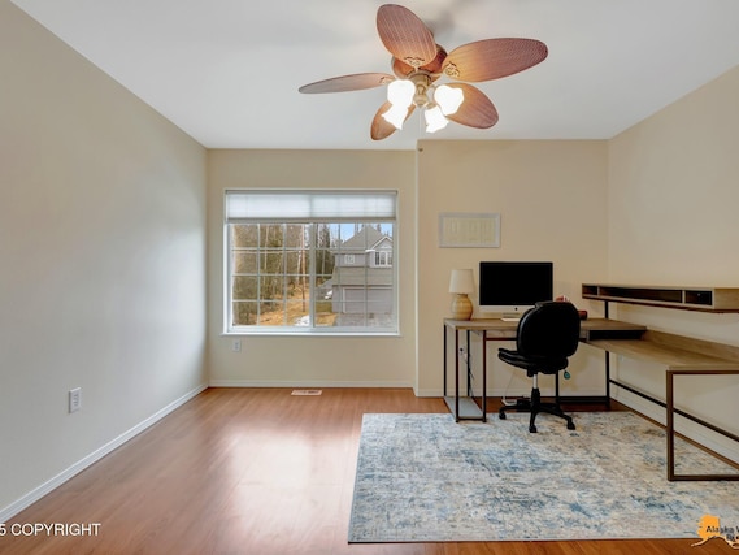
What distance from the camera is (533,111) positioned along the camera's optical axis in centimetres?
298

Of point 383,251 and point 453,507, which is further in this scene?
point 383,251

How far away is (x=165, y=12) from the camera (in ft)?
6.18

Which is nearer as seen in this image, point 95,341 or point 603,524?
point 603,524

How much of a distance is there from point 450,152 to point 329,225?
1461 millimetres

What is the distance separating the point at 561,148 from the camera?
3626 millimetres

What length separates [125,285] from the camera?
2.68 m

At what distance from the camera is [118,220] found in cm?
261

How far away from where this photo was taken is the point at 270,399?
3587 millimetres

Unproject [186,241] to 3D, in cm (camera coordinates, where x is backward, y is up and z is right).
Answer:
(-355, 34, -174)

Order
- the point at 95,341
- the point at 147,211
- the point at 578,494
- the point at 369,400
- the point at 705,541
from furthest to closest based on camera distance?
the point at 369,400 → the point at 147,211 → the point at 95,341 → the point at 578,494 → the point at 705,541

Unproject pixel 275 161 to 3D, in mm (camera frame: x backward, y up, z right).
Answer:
(-3949, 1225, -988)

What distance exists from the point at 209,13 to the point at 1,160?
1.23 metres

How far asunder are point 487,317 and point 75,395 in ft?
10.5

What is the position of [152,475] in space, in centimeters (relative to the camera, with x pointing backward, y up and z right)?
(-226, -119, -131)

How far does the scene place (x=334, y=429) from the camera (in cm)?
289

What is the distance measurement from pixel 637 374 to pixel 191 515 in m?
3.56

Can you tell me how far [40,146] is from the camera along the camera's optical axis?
6.60 ft

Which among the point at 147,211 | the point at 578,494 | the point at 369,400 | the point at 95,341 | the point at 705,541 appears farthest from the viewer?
the point at 369,400

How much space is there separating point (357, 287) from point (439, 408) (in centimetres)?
151

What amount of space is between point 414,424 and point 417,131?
2.56 meters

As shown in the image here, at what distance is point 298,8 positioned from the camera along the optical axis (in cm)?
185
